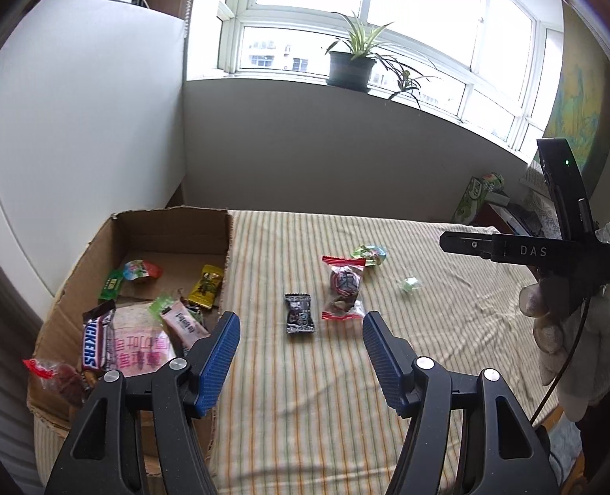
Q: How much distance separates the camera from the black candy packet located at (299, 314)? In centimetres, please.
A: about 24.1 cm
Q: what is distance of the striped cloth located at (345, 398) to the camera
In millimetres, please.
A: about 185 mm
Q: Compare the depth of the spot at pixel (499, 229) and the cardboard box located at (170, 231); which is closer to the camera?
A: the cardboard box located at (170, 231)
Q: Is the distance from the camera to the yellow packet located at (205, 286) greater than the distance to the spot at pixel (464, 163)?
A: no
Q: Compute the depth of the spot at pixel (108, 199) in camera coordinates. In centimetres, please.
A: about 30.8 cm
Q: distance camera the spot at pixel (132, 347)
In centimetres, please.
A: about 14.4 cm
